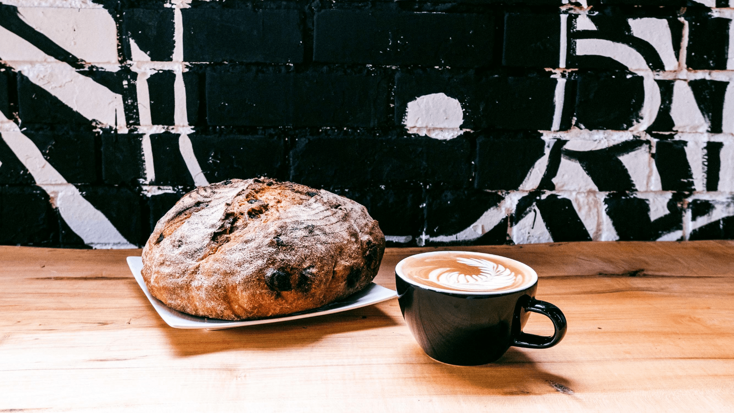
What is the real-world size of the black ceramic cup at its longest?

0.112 m

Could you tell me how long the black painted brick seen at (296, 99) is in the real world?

0.221 m

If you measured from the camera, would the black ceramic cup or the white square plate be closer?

The black ceramic cup

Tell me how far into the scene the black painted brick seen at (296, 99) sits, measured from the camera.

0.677 m

